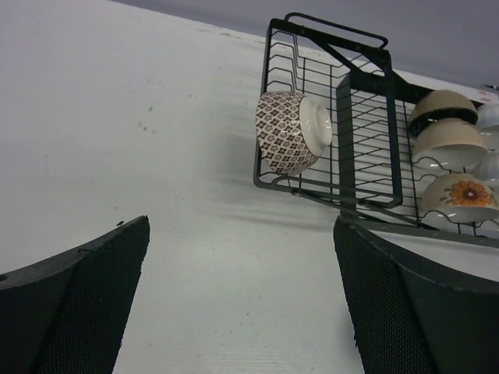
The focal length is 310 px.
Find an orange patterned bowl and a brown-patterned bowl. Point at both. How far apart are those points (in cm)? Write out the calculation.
Orange patterned bowl: at (460, 196), depth ≈ 46.2 cm
Brown-patterned bowl: at (293, 124), depth ≈ 34.7 cm
Gap in the image plane ≈ 28.5 cm
Depth gap = 46.2 − 34.7 = 11.5 cm
Total distance = √(gap in the image plane² + depth gap²) = √(28.5² + 11.5²) = 30.7 cm
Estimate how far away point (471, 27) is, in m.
0.602
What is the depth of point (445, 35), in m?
0.621
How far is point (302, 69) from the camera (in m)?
0.598
